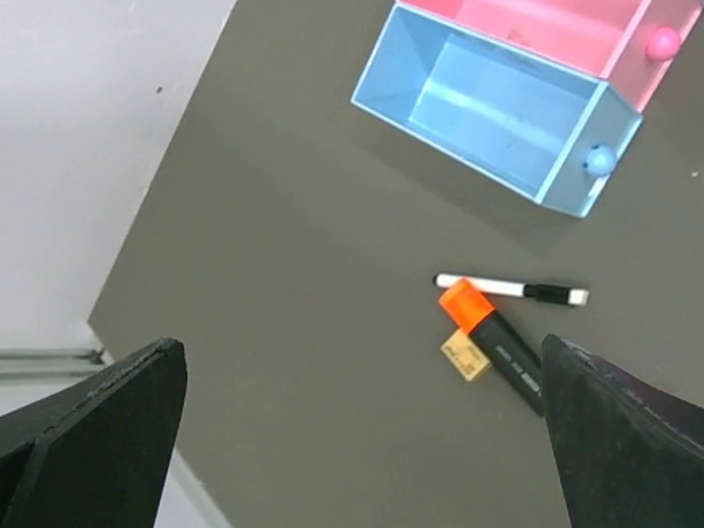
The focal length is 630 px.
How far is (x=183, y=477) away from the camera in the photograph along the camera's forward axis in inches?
25.16

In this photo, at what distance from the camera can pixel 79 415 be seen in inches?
3.84

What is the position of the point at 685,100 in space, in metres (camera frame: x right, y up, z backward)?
(0.205, 0.100, -0.386)

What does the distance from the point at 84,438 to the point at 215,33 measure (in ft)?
2.06

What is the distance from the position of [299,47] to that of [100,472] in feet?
1.77

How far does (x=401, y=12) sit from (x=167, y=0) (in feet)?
0.92

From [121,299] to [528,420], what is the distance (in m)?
0.48

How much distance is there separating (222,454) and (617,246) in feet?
1.30

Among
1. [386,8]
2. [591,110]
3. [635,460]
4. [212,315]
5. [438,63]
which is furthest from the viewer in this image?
[212,315]

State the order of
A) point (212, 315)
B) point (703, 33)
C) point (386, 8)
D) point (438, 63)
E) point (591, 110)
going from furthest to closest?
point (212, 315) → point (386, 8) → point (438, 63) → point (703, 33) → point (591, 110)

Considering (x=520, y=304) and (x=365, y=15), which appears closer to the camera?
(x=520, y=304)

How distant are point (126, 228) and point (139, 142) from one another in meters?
0.10

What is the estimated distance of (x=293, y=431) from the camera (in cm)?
54.1

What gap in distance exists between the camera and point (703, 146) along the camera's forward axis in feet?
1.24

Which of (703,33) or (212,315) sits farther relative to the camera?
(212,315)

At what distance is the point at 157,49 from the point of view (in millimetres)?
625

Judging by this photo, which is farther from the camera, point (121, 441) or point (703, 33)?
point (703, 33)

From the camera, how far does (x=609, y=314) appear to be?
0.40 metres

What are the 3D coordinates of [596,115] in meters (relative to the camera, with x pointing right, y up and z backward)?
(0.135, 0.082, -0.348)

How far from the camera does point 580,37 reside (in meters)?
0.43

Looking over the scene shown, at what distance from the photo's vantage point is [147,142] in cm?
67.6

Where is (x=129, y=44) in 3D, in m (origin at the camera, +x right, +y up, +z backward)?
(-0.213, 0.211, -0.606)

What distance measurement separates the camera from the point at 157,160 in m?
0.69
